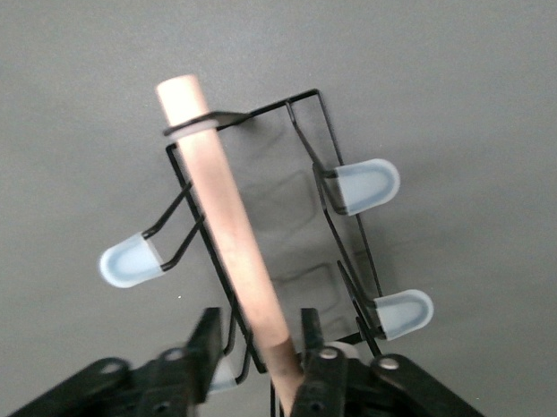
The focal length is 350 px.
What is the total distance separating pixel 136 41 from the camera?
0.264 m

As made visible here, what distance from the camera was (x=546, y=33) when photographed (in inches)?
10.41

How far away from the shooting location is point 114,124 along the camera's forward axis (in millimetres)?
278

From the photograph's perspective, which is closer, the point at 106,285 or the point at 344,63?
the point at 344,63

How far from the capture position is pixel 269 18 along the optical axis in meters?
0.261

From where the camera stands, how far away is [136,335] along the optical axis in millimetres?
319

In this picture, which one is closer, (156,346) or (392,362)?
(392,362)

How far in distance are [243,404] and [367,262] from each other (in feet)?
0.610

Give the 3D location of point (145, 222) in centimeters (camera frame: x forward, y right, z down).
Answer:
(29.5, -11.3, 1.2)

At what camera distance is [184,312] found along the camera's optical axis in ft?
1.031

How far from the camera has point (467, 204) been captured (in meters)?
0.294

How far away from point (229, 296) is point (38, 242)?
0.560ft

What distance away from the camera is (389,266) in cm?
30.6

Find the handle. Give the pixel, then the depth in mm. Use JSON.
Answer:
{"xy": [228, 226], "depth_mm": 121}

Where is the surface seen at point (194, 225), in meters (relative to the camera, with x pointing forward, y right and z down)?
(0.292, -0.070, 0.015)

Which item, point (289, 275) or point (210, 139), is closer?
point (210, 139)

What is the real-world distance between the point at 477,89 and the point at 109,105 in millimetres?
292

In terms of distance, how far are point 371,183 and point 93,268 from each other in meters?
0.266
